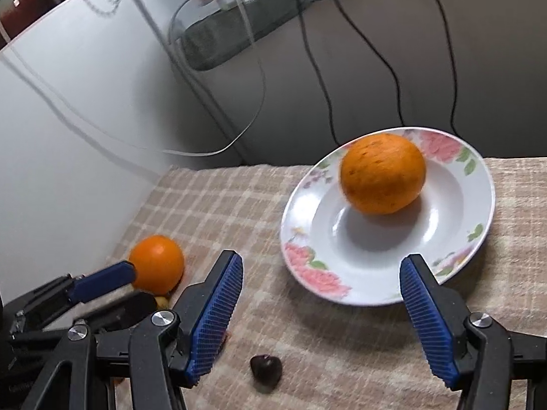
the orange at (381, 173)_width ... 2.7 inches.
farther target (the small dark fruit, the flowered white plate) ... The flowered white plate.
